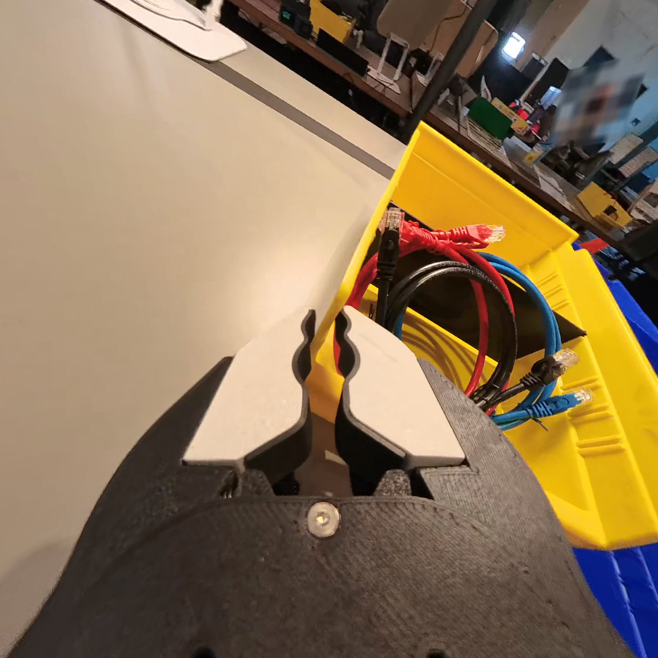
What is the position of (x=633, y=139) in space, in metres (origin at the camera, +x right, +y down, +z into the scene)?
(3.964, -2.461, 3.594)

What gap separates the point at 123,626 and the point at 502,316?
0.22 metres

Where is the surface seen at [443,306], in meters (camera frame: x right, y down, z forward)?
(0.103, -0.020, 0.249)

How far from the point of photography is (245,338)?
18.9 cm

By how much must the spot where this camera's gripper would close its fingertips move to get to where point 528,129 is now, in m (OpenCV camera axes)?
(1.301, -1.289, 1.653)

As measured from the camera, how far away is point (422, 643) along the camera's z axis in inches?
1.47

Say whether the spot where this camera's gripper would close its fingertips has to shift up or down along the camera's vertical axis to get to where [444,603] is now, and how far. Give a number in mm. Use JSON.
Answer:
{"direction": "down", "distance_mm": 49}

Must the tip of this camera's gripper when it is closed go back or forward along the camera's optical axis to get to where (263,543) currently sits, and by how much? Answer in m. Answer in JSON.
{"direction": "back", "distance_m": 0.098}

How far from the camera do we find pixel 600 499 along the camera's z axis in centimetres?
16.6

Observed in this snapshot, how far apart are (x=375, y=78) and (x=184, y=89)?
4.900 ft

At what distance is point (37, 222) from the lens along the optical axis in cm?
17.0

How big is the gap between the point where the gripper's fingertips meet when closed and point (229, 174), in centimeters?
21.5

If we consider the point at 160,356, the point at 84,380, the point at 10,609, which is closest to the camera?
the point at 10,609

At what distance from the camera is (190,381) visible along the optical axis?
16.1 cm

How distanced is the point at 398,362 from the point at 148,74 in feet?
1.37

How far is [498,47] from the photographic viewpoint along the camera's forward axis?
198.5cm

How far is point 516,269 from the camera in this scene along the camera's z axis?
0.20m

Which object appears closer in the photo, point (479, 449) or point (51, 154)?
point (479, 449)

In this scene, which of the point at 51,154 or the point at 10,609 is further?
the point at 51,154

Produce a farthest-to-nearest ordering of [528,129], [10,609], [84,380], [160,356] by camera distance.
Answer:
1. [528,129]
2. [160,356]
3. [84,380]
4. [10,609]

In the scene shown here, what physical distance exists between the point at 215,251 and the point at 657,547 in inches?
21.38

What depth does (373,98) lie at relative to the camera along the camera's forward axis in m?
1.36

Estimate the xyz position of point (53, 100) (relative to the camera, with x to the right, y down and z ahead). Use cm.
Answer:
(-22.5, -18.7, 22.5)

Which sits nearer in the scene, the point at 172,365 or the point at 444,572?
the point at 444,572

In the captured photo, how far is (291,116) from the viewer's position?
396 mm

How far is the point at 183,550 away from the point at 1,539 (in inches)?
4.84

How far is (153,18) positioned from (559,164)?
3.21 meters
